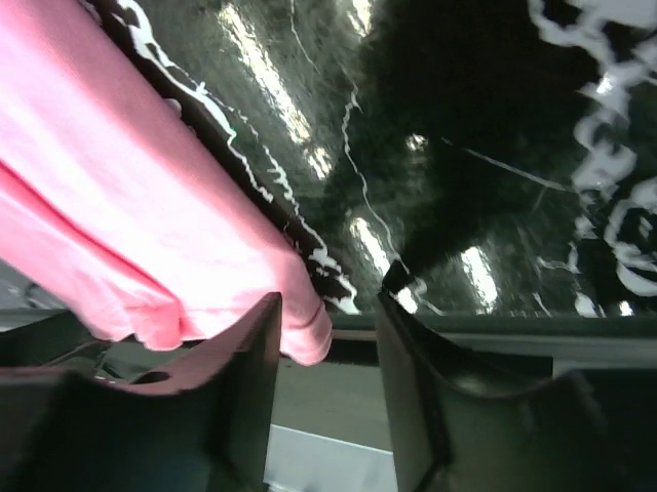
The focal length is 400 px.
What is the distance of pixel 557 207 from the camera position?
0.10m

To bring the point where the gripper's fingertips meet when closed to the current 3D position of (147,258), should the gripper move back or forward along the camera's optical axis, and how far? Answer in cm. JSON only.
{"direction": "forward", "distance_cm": 3.8}

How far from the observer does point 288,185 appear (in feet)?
0.41

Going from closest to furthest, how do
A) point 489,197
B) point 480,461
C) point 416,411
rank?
point 480,461 → point 416,411 → point 489,197

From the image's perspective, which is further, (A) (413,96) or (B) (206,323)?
(B) (206,323)

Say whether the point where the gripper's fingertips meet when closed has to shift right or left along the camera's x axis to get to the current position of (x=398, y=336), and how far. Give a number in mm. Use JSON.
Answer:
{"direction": "right", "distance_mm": 18}

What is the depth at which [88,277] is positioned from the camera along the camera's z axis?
0.23 m

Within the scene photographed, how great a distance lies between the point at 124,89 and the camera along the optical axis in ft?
0.36

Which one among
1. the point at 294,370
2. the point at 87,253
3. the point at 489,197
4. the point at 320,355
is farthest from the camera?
the point at 294,370

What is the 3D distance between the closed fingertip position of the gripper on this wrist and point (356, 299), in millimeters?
16

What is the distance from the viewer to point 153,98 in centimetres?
11.4

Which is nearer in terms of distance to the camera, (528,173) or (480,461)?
(480,461)

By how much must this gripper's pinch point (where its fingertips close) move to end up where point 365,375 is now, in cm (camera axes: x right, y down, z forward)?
(1.9, 4.6, 6.0)

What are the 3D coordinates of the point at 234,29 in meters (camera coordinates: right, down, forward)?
(-0.023, -0.051, 0.092)

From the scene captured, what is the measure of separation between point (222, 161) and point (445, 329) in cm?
10.3

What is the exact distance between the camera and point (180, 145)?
0.392ft

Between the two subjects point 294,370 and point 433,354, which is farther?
point 294,370

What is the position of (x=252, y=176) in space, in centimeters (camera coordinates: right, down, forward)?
(-2.6, -2.4, 12.8)

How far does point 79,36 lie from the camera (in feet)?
0.34

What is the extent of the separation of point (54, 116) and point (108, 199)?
0.04m

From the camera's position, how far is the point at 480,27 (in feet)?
0.24

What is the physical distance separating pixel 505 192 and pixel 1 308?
53.3 centimetres

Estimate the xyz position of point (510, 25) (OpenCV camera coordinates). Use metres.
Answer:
(0.032, -0.041, 0.072)

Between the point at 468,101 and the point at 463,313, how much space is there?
0.08 meters

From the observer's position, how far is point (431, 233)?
4.66 inches

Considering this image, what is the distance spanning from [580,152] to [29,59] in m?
0.14
